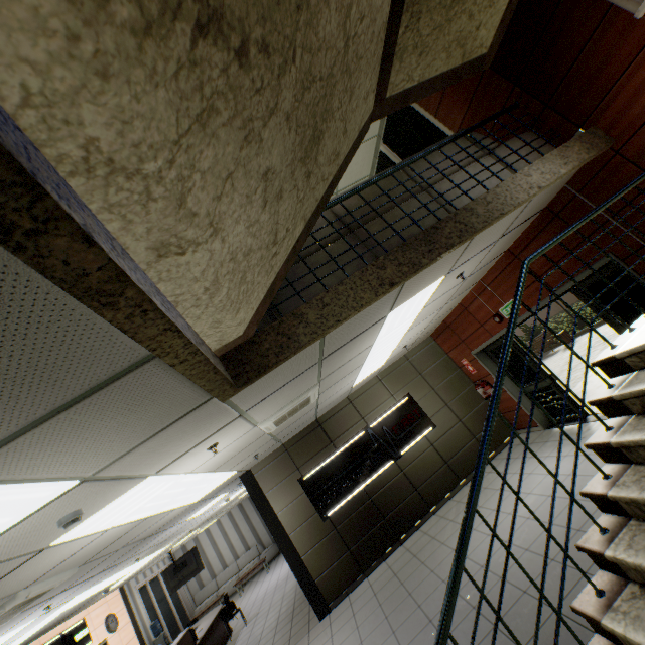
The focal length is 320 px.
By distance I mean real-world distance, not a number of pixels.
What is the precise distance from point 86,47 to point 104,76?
0.06 meters

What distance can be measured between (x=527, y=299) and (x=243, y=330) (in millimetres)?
5472

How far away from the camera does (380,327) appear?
419 centimetres

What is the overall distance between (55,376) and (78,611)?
13171mm

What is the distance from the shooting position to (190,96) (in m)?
1.11

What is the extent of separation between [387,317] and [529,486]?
14.1 feet

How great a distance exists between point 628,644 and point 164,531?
8.10 m

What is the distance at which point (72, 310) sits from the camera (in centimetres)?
105

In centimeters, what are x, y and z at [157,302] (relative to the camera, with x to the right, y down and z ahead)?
(-61, -7, 120)

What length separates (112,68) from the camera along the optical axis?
2.73 ft

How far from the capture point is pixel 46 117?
82cm

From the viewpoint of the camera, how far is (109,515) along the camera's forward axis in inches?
130

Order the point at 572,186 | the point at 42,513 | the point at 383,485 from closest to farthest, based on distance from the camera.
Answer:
the point at 42,513
the point at 572,186
the point at 383,485

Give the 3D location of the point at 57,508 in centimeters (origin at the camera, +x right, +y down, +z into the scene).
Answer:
(-189, 133, 231)

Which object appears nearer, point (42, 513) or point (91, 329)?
point (91, 329)

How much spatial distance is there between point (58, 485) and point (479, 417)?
8.62 metres

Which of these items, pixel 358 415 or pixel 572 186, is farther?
pixel 358 415

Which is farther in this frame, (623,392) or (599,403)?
(599,403)

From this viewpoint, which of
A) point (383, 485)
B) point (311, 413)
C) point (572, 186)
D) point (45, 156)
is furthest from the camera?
point (383, 485)

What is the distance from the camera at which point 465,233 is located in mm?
3039

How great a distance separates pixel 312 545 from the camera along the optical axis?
23.3 ft

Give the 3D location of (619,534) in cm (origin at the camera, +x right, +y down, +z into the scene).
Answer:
(180, 129, 196)

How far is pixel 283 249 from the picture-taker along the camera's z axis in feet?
8.45
